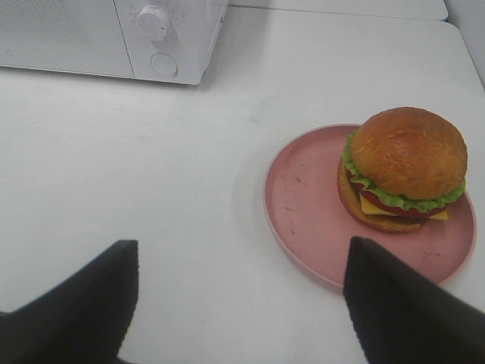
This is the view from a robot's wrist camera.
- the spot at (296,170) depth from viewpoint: 17 inches.
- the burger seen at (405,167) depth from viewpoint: 13 inches.
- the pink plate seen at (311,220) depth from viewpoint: 16 inches.
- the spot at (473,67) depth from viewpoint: 23 inches.
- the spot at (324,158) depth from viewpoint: 18 inches.
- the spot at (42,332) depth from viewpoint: 3 inches.
